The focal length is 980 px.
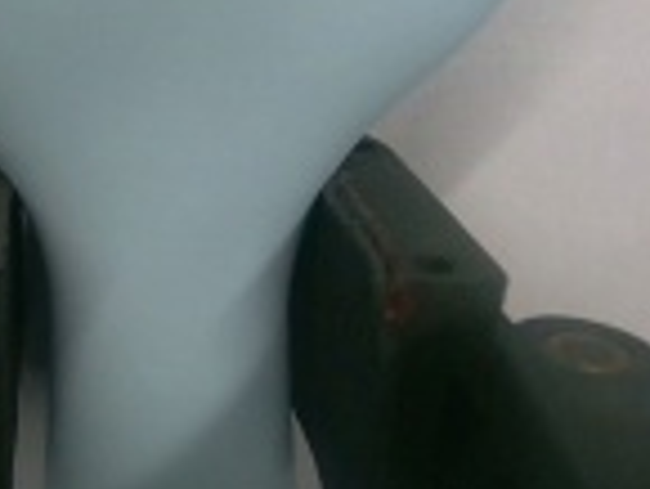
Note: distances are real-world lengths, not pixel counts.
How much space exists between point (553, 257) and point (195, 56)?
0.184 feet

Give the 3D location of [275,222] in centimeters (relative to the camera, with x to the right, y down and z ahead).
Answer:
(-0.4, -0.2, 8.4)

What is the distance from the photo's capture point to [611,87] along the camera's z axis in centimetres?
12.0

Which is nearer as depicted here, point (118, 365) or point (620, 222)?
point (118, 365)

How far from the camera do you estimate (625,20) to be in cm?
12.1

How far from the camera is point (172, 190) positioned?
0.259 ft

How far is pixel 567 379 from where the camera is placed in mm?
74

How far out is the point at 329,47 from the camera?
7.8 centimetres

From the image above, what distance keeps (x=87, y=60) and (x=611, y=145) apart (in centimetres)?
6.7

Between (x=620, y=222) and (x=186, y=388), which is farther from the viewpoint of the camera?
(x=620, y=222)

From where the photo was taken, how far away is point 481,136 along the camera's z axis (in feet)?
0.380

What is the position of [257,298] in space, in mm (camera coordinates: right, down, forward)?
(-6, 5, 85)

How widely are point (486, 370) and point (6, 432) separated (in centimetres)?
3.7

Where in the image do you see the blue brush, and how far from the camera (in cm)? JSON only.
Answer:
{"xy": [159, 20], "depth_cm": 7.4}

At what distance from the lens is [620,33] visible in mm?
121

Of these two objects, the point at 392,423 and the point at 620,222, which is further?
the point at 620,222

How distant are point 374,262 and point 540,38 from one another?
52mm

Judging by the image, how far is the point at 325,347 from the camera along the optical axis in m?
0.086
